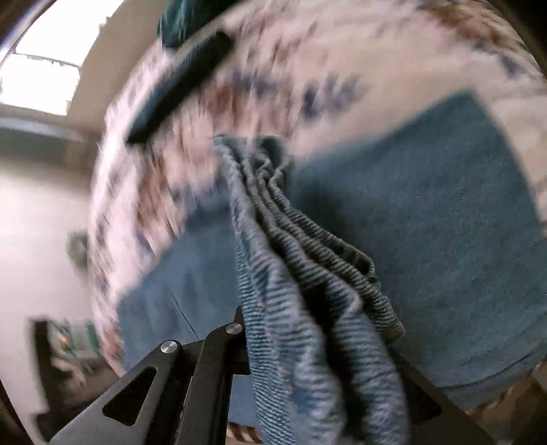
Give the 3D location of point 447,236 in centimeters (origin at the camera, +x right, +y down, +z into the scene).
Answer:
(9.1, 0.2, 8.1)

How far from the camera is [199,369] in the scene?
0.170 ft

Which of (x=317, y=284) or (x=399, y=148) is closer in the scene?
(x=317, y=284)

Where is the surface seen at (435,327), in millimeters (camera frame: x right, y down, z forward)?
(88, 51, 78)

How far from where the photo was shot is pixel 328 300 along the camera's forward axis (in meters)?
0.063

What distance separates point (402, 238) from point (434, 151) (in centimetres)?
5.4

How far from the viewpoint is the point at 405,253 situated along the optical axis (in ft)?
0.299

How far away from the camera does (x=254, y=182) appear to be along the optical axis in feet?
0.305

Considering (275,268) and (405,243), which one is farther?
(405,243)

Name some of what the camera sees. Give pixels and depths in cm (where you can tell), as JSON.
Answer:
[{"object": "flat denim", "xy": [427, 222], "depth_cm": 8.6}, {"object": "pants", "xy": [290, 267]}, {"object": "bedspread", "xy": [273, 68]}]

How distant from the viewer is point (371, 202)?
0.100m

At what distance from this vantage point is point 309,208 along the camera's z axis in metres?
0.115

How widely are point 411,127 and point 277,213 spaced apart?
0.315 ft

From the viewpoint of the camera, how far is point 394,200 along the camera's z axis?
9.4cm

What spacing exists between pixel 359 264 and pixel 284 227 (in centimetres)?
3.7

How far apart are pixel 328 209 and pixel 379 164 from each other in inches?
1.52

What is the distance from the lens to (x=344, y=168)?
4.25 inches
